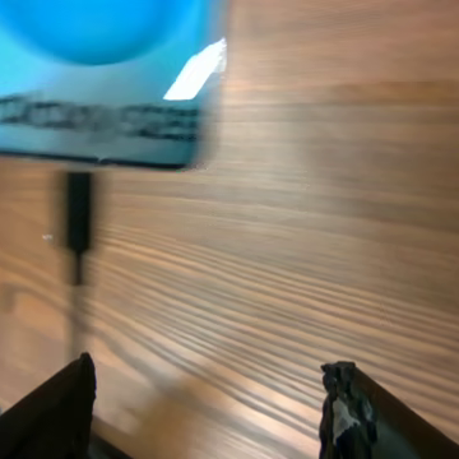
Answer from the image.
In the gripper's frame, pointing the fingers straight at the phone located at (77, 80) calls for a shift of 3.5 centimetres left and 6.2 centimetres up.
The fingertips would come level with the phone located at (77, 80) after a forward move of 3.9 centimetres.
